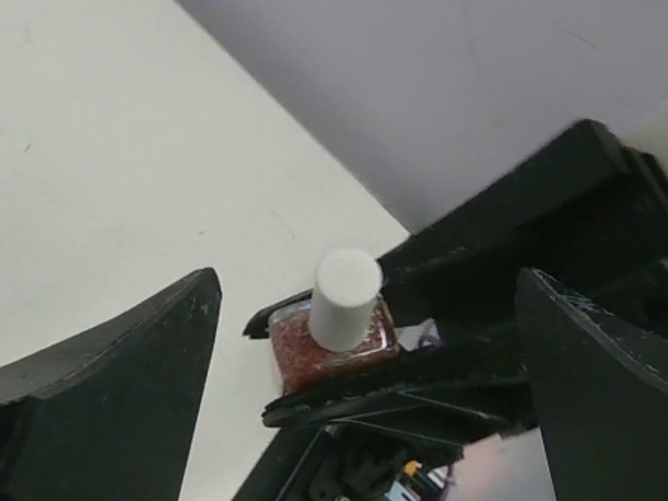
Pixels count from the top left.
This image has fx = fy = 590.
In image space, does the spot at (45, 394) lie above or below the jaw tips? Below
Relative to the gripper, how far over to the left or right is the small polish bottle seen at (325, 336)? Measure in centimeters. Left: 1.1 centimeters
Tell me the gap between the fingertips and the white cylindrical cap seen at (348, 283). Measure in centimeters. 0.9 centimeters
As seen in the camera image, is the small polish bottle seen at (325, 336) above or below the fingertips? Below
